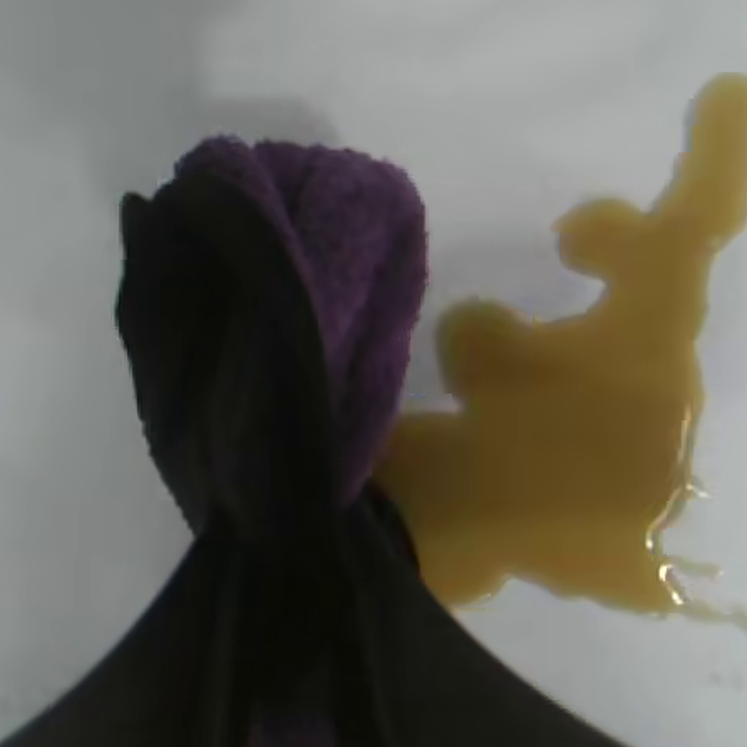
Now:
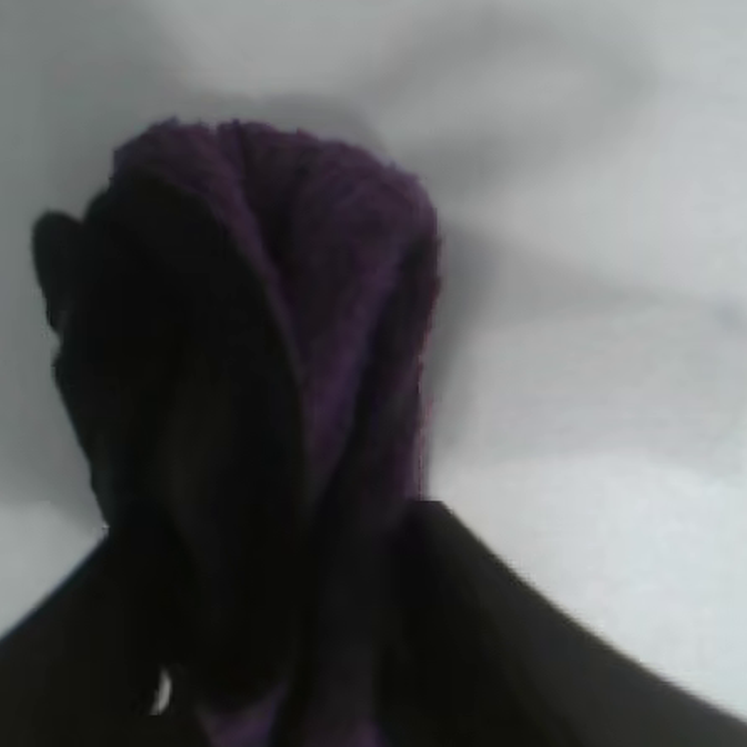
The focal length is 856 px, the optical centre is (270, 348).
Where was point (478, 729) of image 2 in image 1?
on the gripper
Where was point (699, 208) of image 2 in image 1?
out of view
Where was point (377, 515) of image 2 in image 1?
moved
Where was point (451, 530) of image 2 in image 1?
on the gripper
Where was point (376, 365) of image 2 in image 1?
moved
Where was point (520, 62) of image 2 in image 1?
out of view
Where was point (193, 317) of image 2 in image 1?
moved
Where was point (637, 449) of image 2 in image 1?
out of view
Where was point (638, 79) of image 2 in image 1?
out of view
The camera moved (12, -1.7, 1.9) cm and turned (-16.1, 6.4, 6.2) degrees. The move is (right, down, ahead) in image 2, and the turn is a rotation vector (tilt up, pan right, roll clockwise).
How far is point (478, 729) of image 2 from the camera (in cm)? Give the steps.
In image 1: it moves with the camera, so can't triangulate
Depth by eye ~ 8.6 cm
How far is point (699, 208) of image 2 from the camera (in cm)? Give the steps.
In image 1: out of view, so can't triangulate
Depth by eye ~ 11.9 cm
